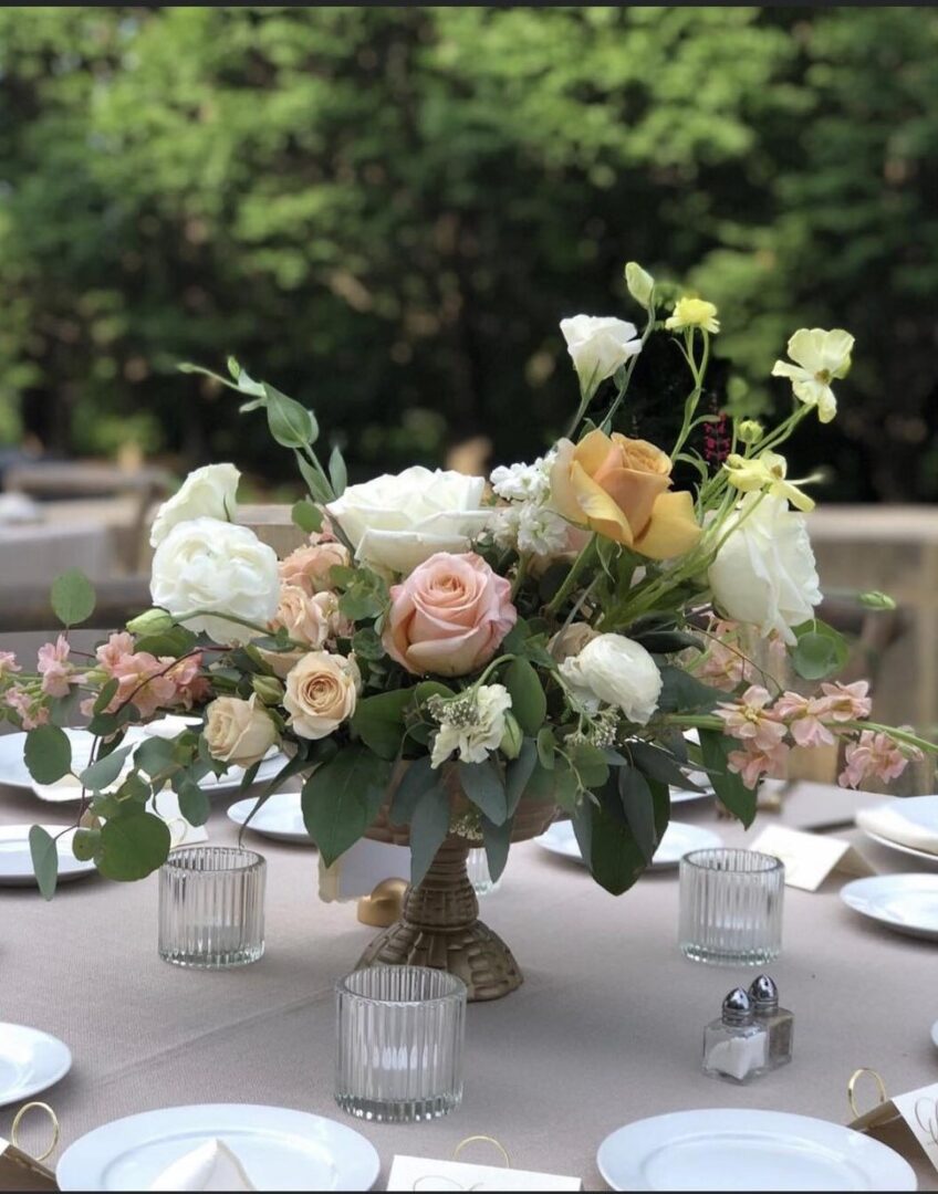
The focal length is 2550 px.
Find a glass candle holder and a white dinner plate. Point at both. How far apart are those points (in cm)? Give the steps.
Glass candle holder: pixel (399, 1043), depth ≈ 143.0 cm
White dinner plate: pixel (664, 852), depth ≈ 194.2 cm
Offset in the image plane ≈ 19.5 cm
Depth offset = 194.2 − 143.0 = 51.2 cm
Straight-line distance = √(offset in the image plane² + depth offset²) = √(19.5² + 51.2²) = 54.8 cm
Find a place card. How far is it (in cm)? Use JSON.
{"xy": [810, 856], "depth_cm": 193.3}
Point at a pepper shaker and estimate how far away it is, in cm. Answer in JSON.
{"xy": [735, 1041], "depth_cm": 150.7}
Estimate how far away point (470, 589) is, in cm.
147.0
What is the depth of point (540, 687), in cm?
146.2
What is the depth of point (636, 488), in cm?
146.9
